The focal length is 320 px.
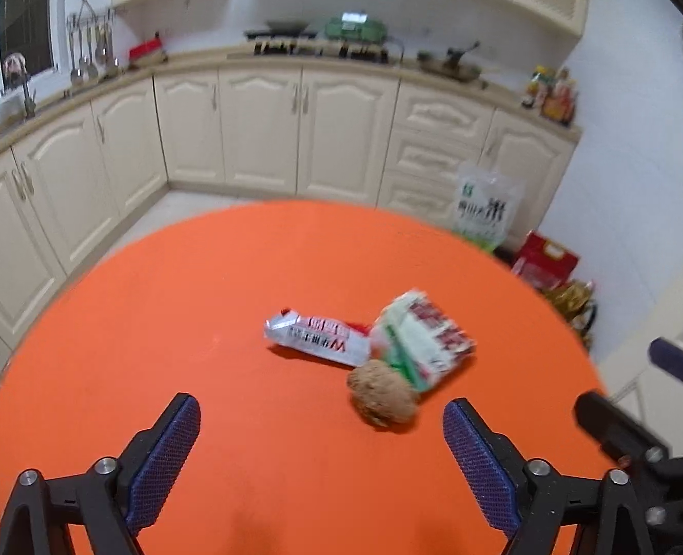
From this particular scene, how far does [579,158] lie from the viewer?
3.545 ft

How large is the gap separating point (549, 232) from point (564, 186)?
23.1 cm

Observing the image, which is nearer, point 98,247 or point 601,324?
point 601,324

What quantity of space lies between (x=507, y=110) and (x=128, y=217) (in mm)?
1900

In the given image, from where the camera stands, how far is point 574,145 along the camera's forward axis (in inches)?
44.58

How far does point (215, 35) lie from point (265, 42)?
578mm

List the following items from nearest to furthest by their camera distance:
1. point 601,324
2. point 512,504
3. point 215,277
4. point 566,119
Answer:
point 512,504 → point 215,277 → point 601,324 → point 566,119

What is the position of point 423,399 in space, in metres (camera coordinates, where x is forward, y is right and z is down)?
(0.228, 0.062, 0.089)

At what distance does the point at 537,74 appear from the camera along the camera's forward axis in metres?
1.13

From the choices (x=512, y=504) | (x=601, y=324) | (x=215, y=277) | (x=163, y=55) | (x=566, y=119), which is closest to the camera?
(x=512, y=504)

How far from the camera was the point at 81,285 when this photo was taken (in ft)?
0.86

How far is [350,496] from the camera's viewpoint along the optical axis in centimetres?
17.2

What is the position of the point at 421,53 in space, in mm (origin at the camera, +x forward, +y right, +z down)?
(1383, 429, -1173)

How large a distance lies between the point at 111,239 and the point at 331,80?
1.31 meters

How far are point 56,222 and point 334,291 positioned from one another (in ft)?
4.52

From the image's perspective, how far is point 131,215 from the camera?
146.2cm

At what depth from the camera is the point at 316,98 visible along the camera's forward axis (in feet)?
4.56

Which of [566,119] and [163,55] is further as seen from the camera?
[163,55]

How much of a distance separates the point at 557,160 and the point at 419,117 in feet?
2.22

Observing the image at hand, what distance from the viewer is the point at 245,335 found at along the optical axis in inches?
9.91

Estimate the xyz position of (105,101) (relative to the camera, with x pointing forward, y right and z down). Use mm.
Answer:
(1028, -1028, -824)

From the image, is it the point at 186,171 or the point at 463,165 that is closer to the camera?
the point at 463,165

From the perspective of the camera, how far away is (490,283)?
335mm
